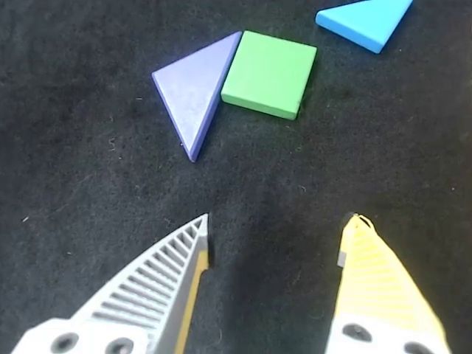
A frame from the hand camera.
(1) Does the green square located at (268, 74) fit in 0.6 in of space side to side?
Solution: No
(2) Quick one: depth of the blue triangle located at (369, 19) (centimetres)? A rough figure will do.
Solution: Approx. 16 cm
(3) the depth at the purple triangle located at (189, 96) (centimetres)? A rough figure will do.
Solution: Approx. 16 cm
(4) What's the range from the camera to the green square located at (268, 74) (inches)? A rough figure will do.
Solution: Approx. 6 in
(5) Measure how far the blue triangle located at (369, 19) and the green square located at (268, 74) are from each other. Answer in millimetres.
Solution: Approx. 55 mm
